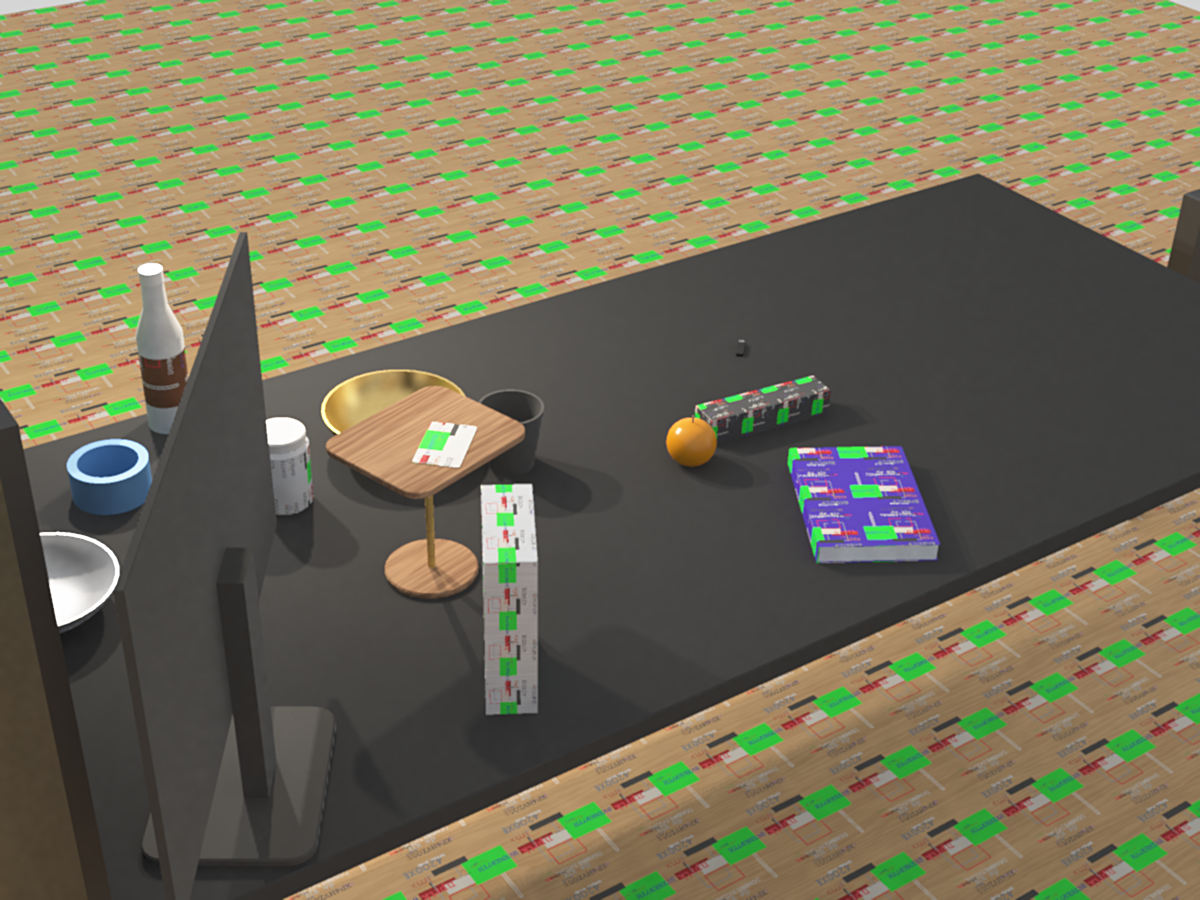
Order the surface at 821,25 and the jar at pixel 289,465 by distance to the camera: which is closest?
Options: the surface at 821,25 | the jar at pixel 289,465
Answer: the jar at pixel 289,465
How far is the box at pixel 765,408 beyond the card at pixel 444,444 as seen from the camera?
Options: 0.23 m | 0.62 m | 0.37 m | 1.01 m
Answer: 0.37 m
Depth estimate for the monitor at pixel 216,627, please.
Options: 2.30 m | 1.55 m
Answer: 1.55 m
Need depth of the surface at 330,532 from the camera.
Options: 2.08 m | 1.06 m | 0.54 m
Answer: 2.08 m
For this image, determine the depth of the surface at 78,541.
Options: 0.84 m | 1.99 m | 3.07 m | 1.30 m
Answer: 1.99 m
need distance the card at pixel 444,444 to the box at pixel 765,408
Options: 0.35 m | 0.55 m
Answer: 0.55 m
